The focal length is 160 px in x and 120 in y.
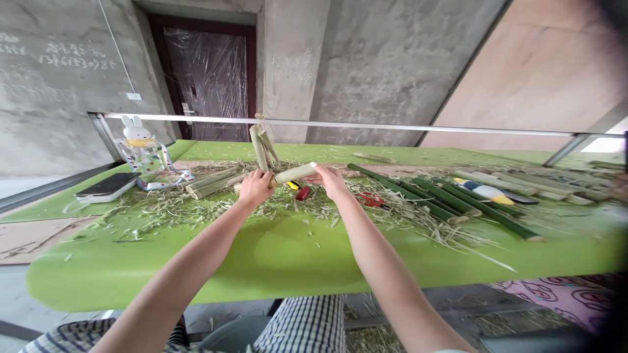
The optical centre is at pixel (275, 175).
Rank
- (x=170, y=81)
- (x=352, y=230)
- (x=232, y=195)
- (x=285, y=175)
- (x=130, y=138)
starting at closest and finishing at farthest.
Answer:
(x=352, y=230)
(x=285, y=175)
(x=232, y=195)
(x=130, y=138)
(x=170, y=81)

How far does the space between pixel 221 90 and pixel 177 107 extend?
1.894 ft

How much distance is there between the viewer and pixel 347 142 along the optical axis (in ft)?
8.84

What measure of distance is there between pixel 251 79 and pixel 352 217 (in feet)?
7.03

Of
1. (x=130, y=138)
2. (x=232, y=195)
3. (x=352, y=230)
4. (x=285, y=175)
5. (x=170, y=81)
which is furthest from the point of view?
(x=170, y=81)

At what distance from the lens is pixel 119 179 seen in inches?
19.45

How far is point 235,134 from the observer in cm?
216.1

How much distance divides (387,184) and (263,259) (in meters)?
0.56

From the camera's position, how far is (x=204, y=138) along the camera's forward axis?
7.189ft

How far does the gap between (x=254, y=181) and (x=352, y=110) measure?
2.56m

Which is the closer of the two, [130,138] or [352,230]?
[352,230]

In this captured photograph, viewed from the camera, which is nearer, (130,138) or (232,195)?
(232,195)

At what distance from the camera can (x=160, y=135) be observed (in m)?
1.89

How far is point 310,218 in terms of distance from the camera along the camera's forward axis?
0.39m

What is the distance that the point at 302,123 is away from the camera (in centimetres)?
75.0

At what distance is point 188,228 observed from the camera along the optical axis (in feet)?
1.12

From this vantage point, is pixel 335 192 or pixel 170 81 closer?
pixel 335 192

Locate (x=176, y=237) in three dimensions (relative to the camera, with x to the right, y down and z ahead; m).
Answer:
(-0.199, 0.164, 0.313)

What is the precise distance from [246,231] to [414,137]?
372.8 cm

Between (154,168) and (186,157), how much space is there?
0.26 meters

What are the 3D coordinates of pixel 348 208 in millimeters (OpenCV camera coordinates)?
(147, 87, 317)

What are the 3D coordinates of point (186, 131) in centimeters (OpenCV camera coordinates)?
(-117.2, -77.8, 204.3)

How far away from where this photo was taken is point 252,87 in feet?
5.88
